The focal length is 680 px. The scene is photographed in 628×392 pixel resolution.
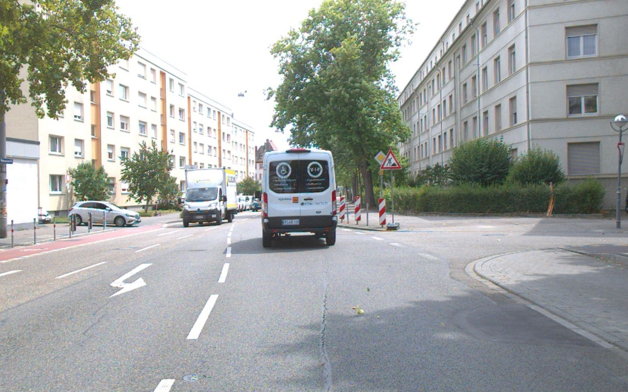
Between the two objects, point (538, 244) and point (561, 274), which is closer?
point (561, 274)

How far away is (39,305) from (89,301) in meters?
0.66

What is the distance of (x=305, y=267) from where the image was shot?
13472 millimetres

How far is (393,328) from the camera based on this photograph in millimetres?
7710

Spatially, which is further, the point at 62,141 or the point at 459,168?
the point at 62,141

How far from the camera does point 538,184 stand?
30.7 m

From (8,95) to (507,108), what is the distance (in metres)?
29.7

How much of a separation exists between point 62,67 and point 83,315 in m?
22.7

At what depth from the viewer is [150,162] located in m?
59.1

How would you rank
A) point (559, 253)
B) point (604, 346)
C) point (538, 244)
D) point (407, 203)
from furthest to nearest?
point (407, 203)
point (538, 244)
point (559, 253)
point (604, 346)

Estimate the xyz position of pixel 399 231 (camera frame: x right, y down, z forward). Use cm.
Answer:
(298, 118, 2391)

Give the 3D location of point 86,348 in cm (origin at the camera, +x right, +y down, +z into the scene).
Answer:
(-223, 142, 666)

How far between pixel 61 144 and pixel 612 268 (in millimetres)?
45597

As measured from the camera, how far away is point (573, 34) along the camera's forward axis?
37676mm

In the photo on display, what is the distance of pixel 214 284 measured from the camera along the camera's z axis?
11142 mm

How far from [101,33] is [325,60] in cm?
3062

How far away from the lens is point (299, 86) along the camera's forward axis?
179 ft

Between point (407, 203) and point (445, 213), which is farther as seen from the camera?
point (407, 203)

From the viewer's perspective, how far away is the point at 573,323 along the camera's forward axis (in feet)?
26.4

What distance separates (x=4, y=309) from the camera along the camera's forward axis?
907 centimetres

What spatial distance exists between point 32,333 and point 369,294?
468cm

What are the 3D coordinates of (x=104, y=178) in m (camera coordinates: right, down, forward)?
(-16.11, -1.31, 52.06)

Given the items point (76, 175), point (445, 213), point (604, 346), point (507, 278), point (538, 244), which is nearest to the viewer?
point (604, 346)
